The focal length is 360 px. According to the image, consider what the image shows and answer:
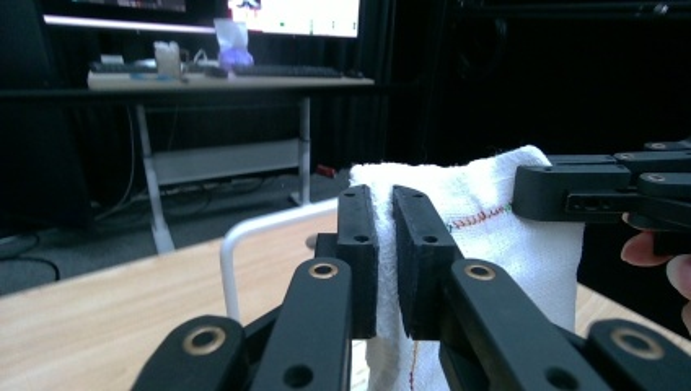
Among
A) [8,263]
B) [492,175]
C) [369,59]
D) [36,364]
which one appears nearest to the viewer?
[492,175]

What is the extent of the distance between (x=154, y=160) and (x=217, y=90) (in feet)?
2.229

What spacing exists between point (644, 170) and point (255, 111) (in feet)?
6.717

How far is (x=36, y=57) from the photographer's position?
1.164 m

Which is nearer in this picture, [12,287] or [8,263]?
[12,287]

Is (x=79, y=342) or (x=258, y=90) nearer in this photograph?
(x=79, y=342)

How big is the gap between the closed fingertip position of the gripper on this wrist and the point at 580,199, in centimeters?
8.7

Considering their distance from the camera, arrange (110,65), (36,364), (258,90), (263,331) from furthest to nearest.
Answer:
(110,65), (258,90), (36,364), (263,331)

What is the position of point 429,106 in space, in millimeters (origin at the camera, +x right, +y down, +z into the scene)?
(353, -378, 1497)

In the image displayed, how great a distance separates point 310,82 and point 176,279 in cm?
100.9

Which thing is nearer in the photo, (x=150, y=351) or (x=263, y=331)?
(x=263, y=331)

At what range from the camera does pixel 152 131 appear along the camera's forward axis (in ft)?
5.708

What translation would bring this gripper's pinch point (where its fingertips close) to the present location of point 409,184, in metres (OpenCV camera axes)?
(0.011, -0.006, 0.003)

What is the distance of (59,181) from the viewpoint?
1.348 meters

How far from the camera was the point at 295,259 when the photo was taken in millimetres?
499

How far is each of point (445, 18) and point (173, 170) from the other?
132.8 cm

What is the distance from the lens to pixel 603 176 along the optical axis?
0.450ft

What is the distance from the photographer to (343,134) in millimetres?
2496

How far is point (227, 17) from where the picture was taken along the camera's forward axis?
145.4cm

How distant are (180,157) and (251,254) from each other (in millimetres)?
1288

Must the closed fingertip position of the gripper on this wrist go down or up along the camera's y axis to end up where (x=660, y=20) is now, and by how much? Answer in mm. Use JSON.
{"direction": "up", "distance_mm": 434}

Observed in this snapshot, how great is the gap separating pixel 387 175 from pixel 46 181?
5.676 feet

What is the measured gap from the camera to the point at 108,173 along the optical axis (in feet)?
5.830

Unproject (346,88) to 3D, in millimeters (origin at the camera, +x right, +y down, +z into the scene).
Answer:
(1, -390, 1286)

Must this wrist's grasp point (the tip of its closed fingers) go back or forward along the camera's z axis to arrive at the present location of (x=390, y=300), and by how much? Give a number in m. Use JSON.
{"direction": "back", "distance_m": 0.018}

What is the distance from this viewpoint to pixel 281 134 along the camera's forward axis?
2170mm

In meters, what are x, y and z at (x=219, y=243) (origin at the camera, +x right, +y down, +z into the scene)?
(-0.187, 0.070, 0.521)
